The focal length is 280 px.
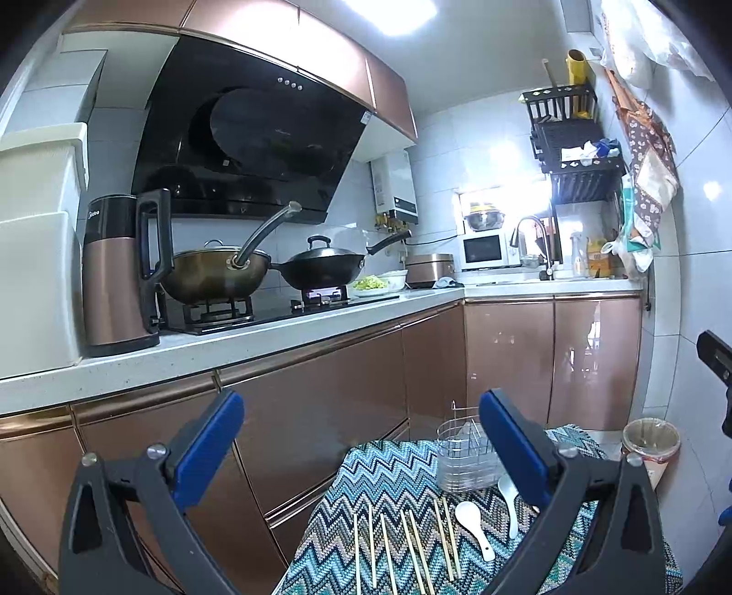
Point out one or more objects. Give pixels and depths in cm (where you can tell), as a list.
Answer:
- chopsticks [412, 544]: 31.8 cm
- clear wire-topped utensil holder [462, 462]
- white spoon [471, 520]: 34.0 cm
- zigzag-patterned cloth [403, 476]: 51.4 cm

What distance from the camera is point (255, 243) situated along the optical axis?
538 millimetres

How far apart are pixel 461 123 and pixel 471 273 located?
1130 mm

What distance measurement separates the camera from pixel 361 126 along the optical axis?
105.9 centimetres

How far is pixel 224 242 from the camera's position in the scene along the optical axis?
3.207 feet

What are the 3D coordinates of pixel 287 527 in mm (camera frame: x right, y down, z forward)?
(-166, 486, 466)

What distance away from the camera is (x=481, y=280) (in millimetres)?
1737

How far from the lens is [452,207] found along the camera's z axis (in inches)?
71.73

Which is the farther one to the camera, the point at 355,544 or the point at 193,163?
the point at 193,163

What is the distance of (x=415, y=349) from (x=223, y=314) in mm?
602

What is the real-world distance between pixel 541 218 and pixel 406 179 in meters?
0.944

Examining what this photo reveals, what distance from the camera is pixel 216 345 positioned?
1.315 ft

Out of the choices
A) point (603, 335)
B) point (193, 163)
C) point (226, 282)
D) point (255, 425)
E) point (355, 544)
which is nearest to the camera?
point (355, 544)

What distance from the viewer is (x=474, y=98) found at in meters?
1.513

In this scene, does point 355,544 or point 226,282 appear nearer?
point 355,544

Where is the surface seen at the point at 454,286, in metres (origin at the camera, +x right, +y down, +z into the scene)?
(0.482, -0.110, 1.417)

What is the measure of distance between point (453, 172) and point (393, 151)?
1.747 ft

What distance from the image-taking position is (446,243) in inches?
73.76
